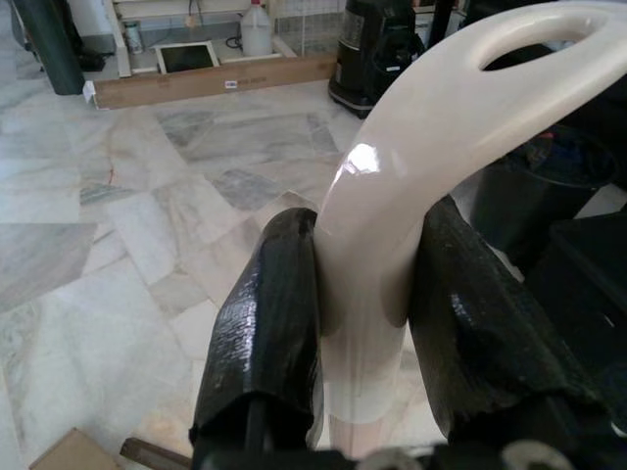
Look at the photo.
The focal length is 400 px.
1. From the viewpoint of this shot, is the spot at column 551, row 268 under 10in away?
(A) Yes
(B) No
(B) No
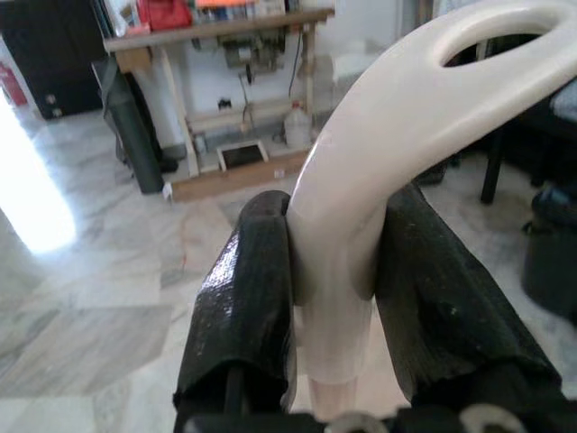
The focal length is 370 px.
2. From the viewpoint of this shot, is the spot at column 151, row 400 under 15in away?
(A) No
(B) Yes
(A) No
